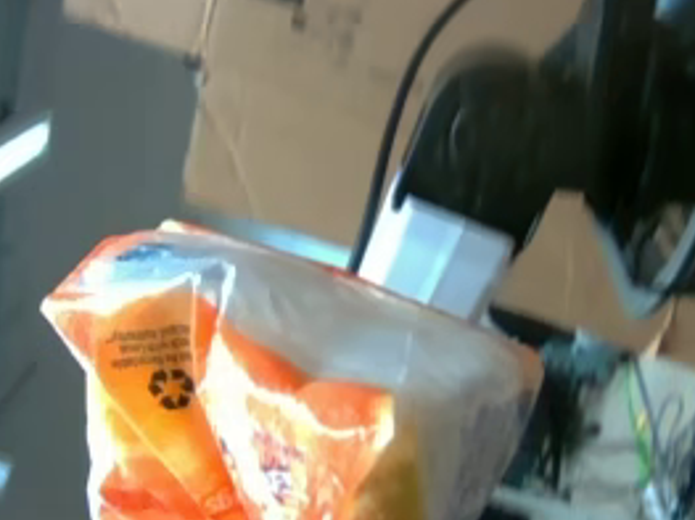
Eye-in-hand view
Q: distance camera point column 342, row 220
Use centimetres.
A: 122.3
Q: If you measured straight from point column 421, row 267 to point column 43, row 473 with a ruler, what would you get? Use centimetres.
A: 527.6
Q: Please tell me the depth of point column 33, row 201 as seen from the camera. Use centimetres.
A: 469.6
Q: Report the point-to-point distance between point column 408, row 199 and point column 33, row 201. Use centimetres.
A: 468.8
Q: How far is point column 495, row 241 away from point column 289, row 6? Use centimetres.
A: 83.6
Q: depth from camera for point column 421, row 267
Use centimetres.
A: 34.8
Q: How far does point column 289, row 6 lie from the point of view of this shot? Use centimetres.
A: 110.3
